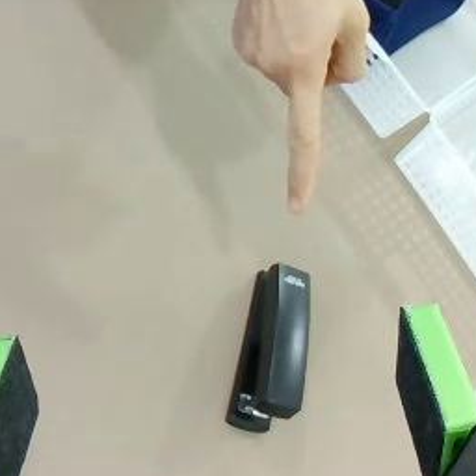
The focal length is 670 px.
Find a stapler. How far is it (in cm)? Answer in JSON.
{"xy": [274, 343], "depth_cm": 43.5}
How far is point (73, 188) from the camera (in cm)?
49.6
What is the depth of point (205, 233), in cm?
51.1
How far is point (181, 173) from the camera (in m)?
0.529
